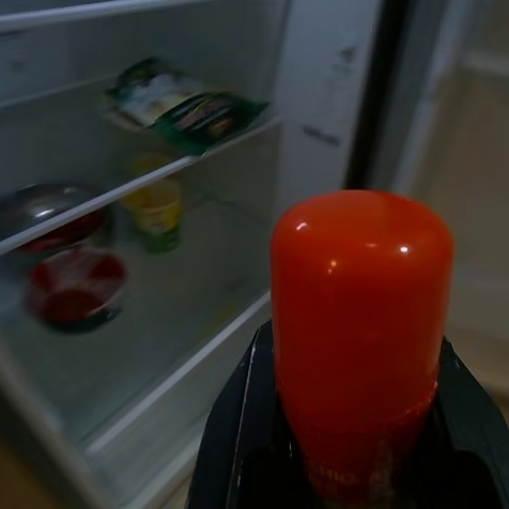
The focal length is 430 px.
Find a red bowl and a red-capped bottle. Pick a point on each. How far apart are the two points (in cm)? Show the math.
Red bowl: at (74, 287), depth ~ 63.2 cm
Red-capped bottle: at (360, 307), depth ~ 5.9 cm
Offset across the image ~ 35.1 cm
Depth offset = 63.2 - 5.9 = 57.3 cm
Straight-line distance = sqrt(offset across the image**2 + depth offset**2) = sqrt(35.1**2 + 57.3**2) = 67.2 cm
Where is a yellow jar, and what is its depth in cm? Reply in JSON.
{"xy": [158, 210], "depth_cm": 68.0}
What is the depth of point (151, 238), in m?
0.719
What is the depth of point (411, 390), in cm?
6.3
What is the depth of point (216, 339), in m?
0.628
